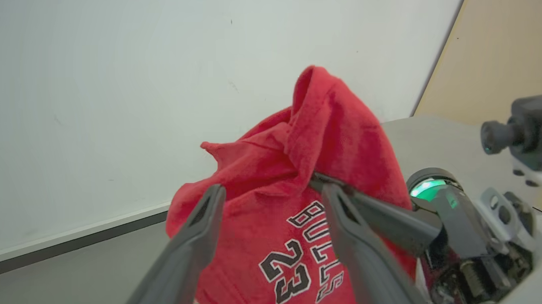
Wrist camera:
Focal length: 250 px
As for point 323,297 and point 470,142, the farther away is point 470,142.
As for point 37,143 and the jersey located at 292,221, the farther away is point 37,143.
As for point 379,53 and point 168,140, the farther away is point 379,53.
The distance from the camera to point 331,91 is 13.3cm.
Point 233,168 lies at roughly 14.0cm from the camera.
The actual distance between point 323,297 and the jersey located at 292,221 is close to 5.3cm.
